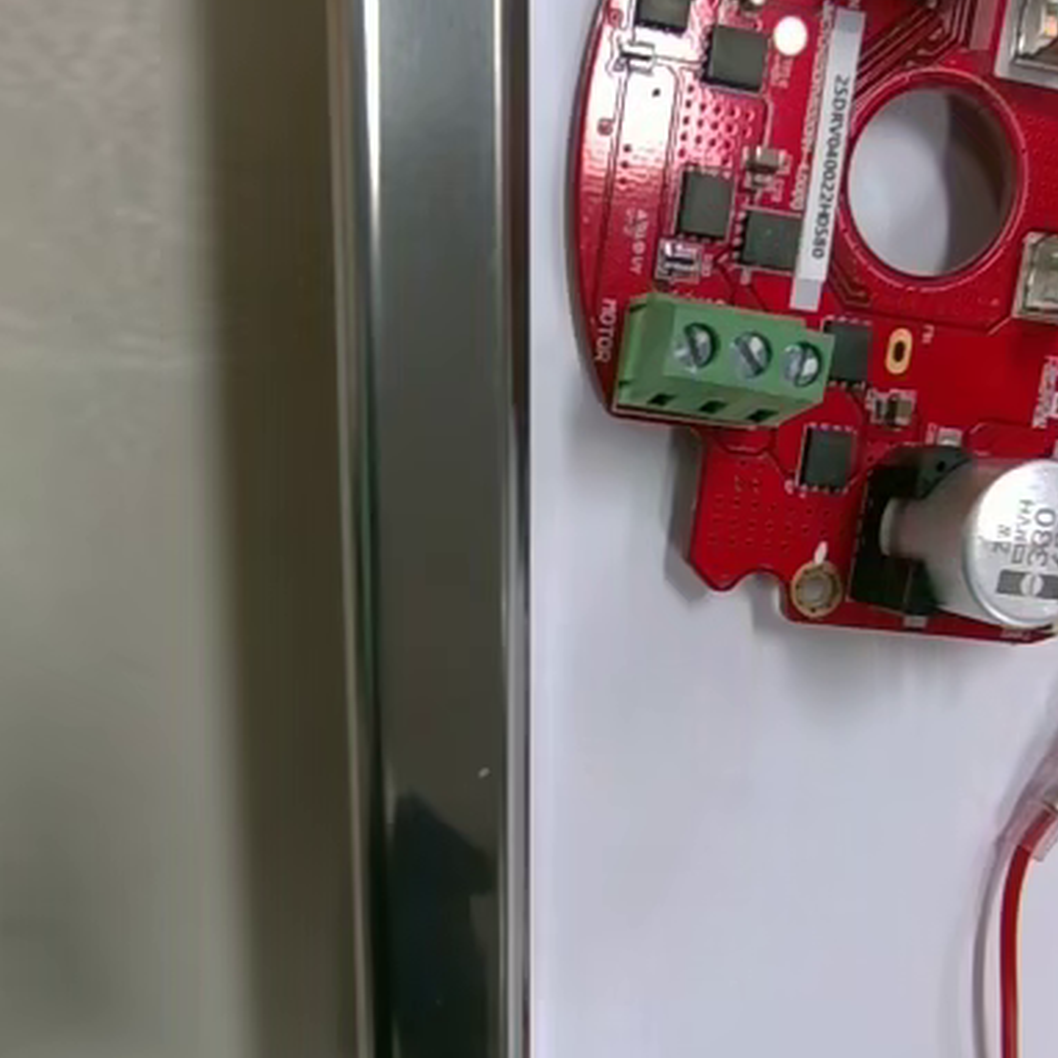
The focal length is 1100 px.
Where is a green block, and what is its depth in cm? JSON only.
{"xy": [664, 354], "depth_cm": 10.6}
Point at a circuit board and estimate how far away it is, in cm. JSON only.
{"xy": [730, 78], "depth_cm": 10.9}
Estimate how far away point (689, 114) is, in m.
0.109
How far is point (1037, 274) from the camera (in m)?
0.120
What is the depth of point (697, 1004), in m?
0.136
